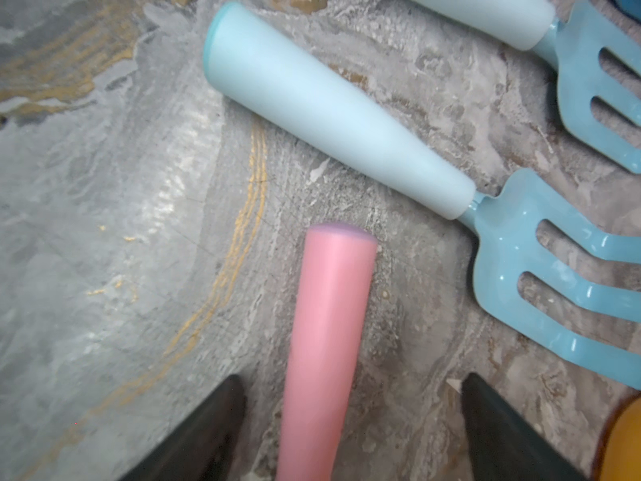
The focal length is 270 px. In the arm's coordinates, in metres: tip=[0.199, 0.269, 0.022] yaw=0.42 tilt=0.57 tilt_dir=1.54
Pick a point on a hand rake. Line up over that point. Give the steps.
Hand rake: at (259, 69)
Spot straight below the gripper: (356, 390)
Error right in the image ≈ -0.034 m
Error up in the image ≈ 0.100 m
Image right, in the arm's axes = (cos(yaw), sin(yaw)) = (cos(0.42), sin(0.42)) = (0.913, 0.408)
Image up, in the arm's axes = (-sin(yaw), cos(yaw)) = (-0.408, 0.913)
Move = error right · image right + error up · image up = -0.034 · (0.913, 0.408) + 0.100 · (-0.408, 0.913) = (-0.072, 0.077) m
New position = tip + move = (0.199, 0.269) + (-0.072, 0.077) = (0.127, 0.346) m
Length of the move = √((-0.072)² + 0.077²) = 0.105 m
Lined up before the move (within 0.02 m)? 0.105 ≥ 0.02, so no
